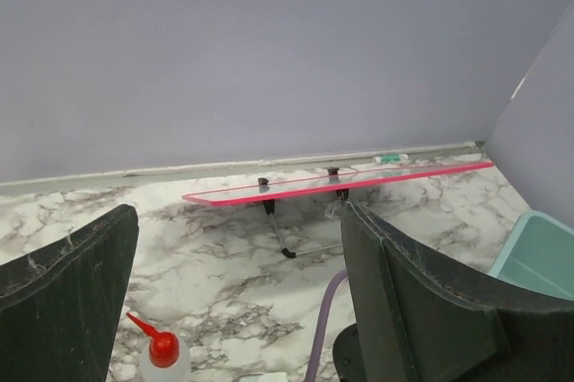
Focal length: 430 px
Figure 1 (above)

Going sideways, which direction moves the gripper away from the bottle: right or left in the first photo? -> right
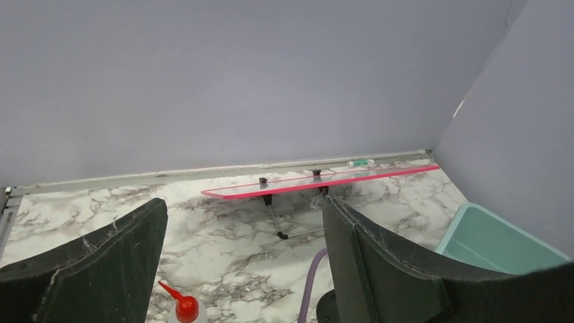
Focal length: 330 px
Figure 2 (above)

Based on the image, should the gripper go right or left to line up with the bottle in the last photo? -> left
